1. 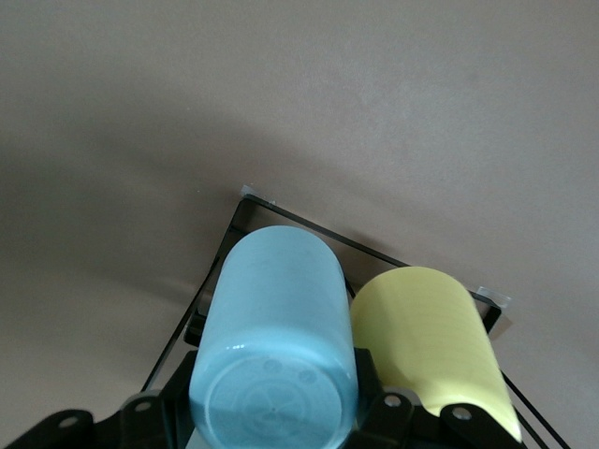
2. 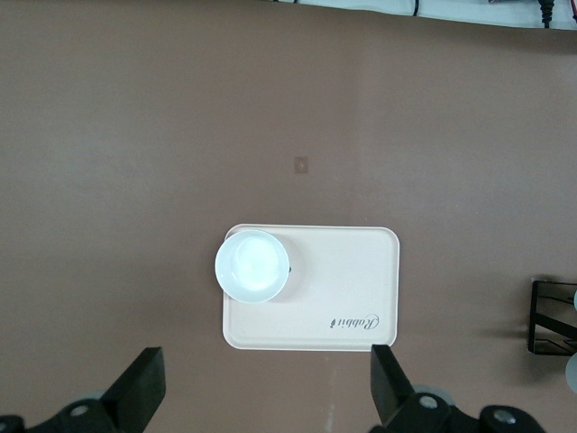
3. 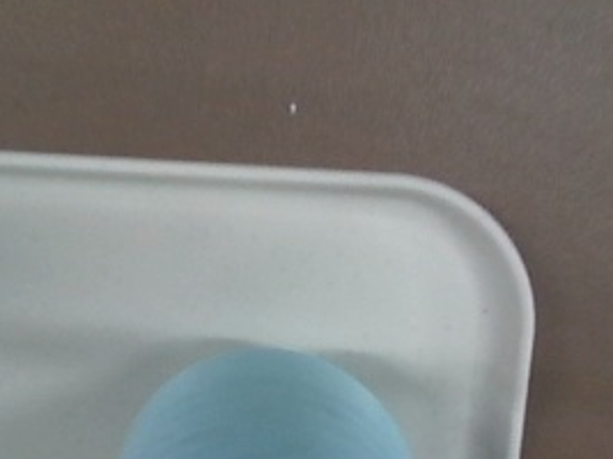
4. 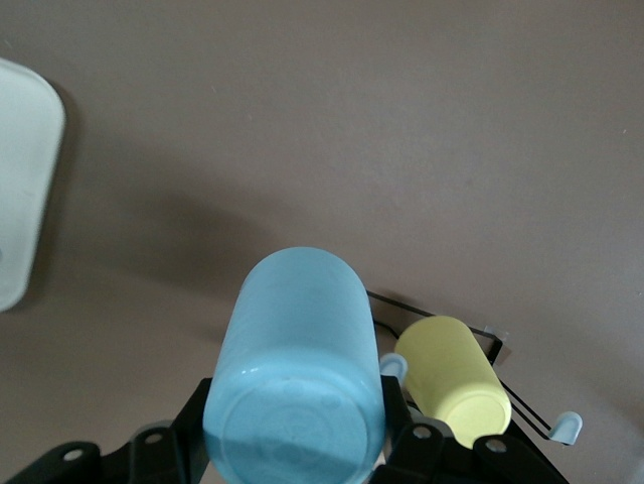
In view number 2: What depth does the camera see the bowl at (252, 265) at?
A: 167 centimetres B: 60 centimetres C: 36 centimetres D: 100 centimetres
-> B
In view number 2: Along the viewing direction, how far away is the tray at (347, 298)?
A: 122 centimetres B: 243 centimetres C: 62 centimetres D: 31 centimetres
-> C
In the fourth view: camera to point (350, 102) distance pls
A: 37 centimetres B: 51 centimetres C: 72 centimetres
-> A
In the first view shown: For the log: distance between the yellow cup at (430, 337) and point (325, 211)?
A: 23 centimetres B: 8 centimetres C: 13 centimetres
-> C
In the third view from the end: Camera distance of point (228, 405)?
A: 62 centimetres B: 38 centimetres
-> A
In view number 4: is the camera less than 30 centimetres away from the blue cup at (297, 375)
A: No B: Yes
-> B
